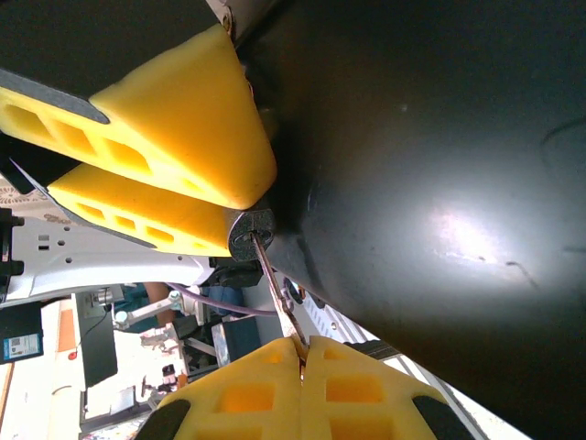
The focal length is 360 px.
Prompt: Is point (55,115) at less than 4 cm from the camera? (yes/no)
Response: No

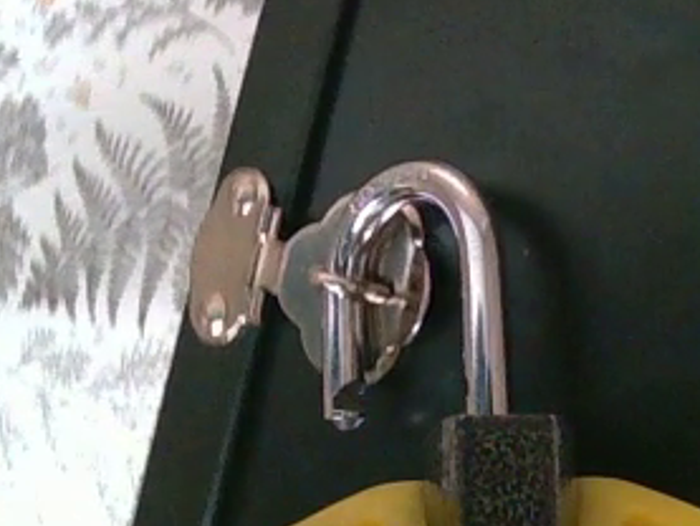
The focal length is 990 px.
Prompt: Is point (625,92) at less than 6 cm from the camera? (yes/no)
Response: No

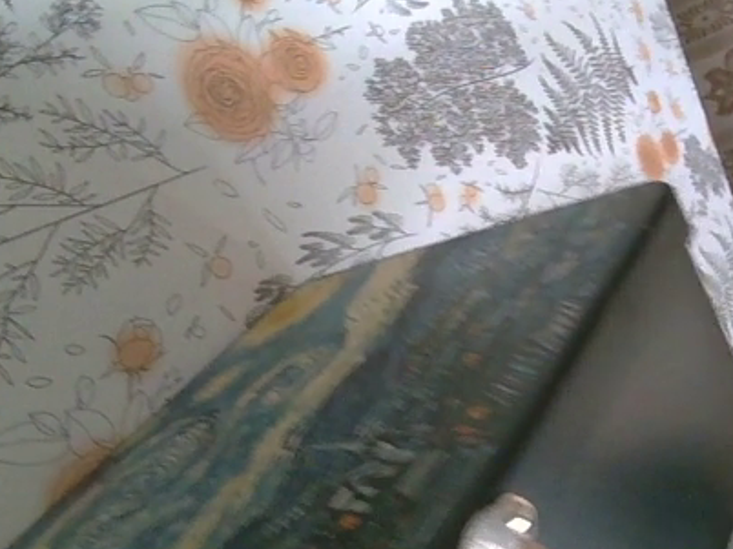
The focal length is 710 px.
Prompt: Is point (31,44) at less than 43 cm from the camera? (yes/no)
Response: Yes

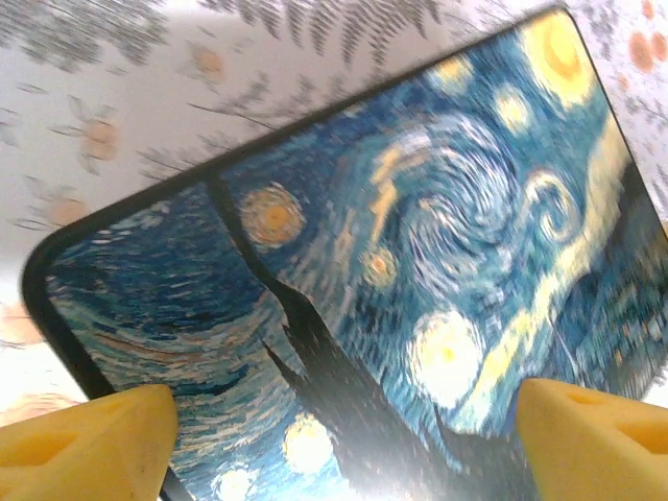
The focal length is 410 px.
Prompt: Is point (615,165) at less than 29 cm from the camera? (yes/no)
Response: Yes

